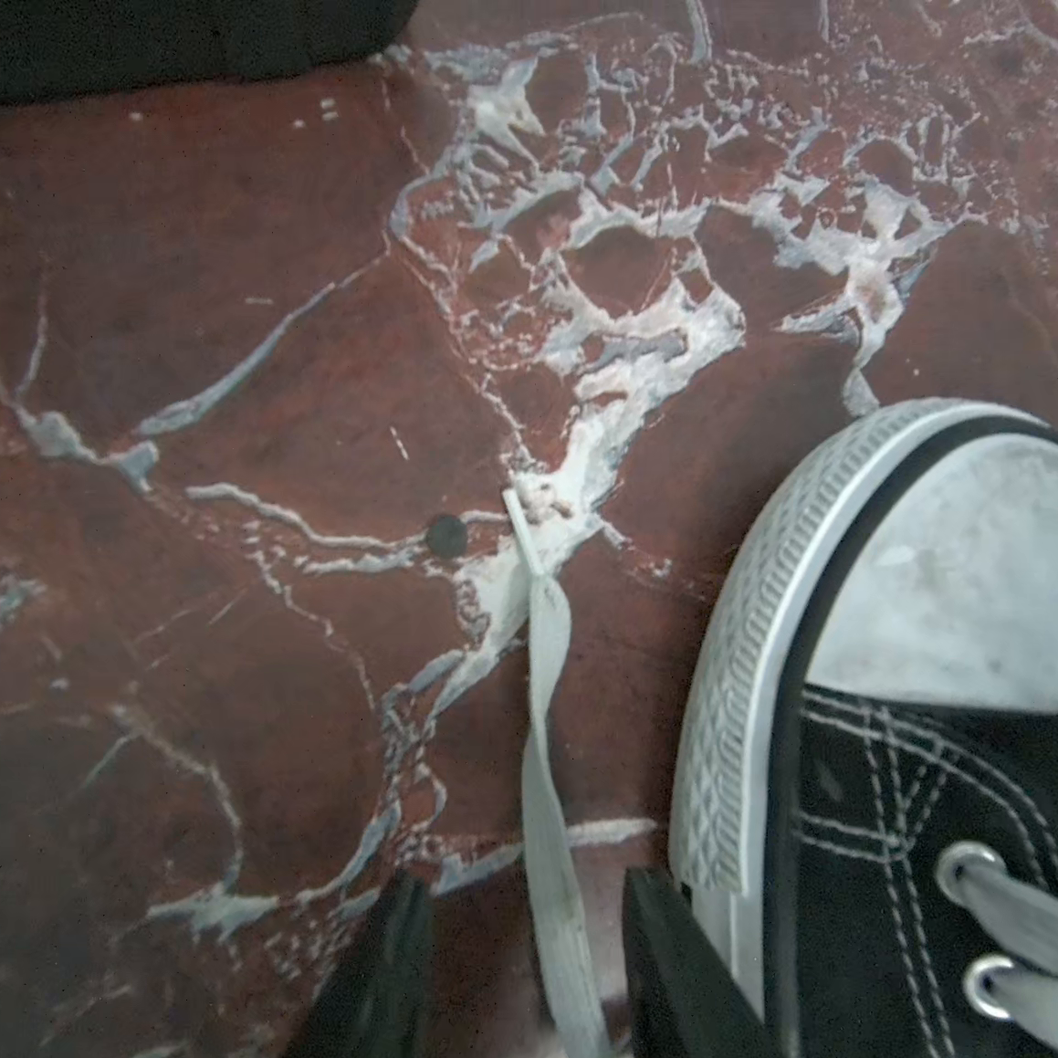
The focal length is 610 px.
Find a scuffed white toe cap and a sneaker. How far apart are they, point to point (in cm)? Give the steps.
Scuffed white toe cap: pixel (992, 606), depth ~ 9.8 cm
Sneaker: pixel (949, 869), depth ~ 9.5 cm
Gap across the image ~ 3.9 cm
Depth gap = 9.8 - 9.5 = 0.3 cm
Straight-line distance = sqrt(gap across the image**2 + depth gap**2) = sqrt(3.9**2 + 0.3**2) = 3.9 cm
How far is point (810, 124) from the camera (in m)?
0.163
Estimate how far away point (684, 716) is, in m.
0.122
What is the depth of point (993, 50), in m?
0.185
